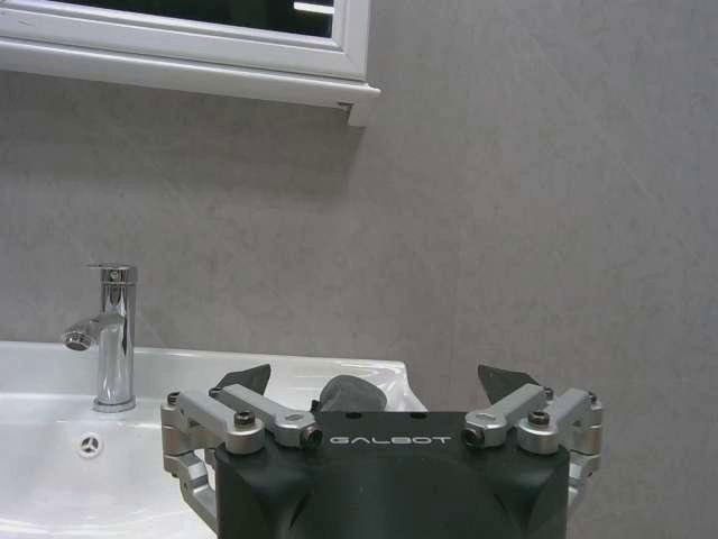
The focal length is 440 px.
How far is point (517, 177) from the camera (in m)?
0.71
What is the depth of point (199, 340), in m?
0.66
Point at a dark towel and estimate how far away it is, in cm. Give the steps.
Pixel: (350, 393)
Edges: (319, 394), (383, 393)
Size in pixels = √((383 − 319)² + (394 − 393)²) = 64 px
Real size ≈ 8.3 cm
Depth = focal length × real size / size in pixels = 440 × 8.3 / 64 = 57.1 cm
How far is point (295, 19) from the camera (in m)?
0.59
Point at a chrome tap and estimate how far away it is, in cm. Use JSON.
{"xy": [113, 338], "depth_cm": 56.3}
